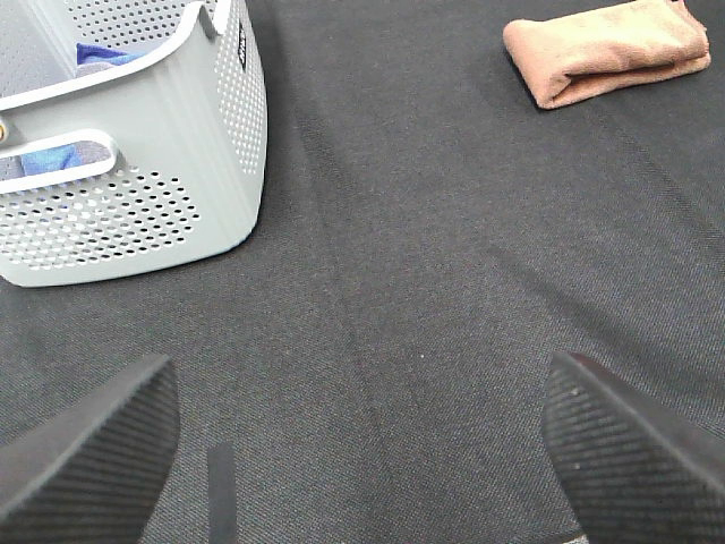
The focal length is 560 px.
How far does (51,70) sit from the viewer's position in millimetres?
581

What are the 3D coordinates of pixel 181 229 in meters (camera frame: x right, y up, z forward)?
(-0.138, 0.014, 0.435)

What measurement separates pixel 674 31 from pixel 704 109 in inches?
3.05

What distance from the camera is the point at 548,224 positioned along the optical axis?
1.472 ft

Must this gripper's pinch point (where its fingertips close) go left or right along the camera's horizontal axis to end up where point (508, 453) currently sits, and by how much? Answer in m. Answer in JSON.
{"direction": "right", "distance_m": 0.090}

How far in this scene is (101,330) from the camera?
44.4 cm

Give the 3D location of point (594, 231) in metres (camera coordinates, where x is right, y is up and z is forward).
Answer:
(0.182, 0.012, 0.438)

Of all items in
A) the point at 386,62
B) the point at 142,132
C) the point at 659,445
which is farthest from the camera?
the point at 386,62

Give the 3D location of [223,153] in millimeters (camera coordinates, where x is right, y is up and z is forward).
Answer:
(-100, 68, 408)

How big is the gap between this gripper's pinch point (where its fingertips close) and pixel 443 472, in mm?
247

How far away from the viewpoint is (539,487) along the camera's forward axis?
32.7 centimetres

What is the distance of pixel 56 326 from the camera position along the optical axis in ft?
1.49

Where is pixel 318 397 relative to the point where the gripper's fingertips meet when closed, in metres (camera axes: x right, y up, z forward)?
(-0.028, -0.070, 0.260)

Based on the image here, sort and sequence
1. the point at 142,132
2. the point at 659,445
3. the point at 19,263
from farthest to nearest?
the point at 19,263 > the point at 142,132 > the point at 659,445

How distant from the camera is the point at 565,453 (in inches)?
4.36

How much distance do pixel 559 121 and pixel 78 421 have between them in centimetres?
50.9

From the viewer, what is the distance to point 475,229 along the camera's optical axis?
0.46 metres

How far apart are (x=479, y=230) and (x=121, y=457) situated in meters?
0.39

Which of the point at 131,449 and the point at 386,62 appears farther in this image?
the point at 386,62

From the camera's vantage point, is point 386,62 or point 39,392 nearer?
point 39,392

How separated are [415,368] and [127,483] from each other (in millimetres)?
301

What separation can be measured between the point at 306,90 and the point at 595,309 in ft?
1.23

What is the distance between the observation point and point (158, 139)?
0.36 meters

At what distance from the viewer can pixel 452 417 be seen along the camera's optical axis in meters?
0.36

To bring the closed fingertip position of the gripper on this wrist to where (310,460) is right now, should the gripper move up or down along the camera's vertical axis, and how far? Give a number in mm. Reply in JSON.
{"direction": "down", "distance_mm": 103}

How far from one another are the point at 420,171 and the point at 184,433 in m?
0.29

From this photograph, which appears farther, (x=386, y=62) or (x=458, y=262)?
(x=386, y=62)
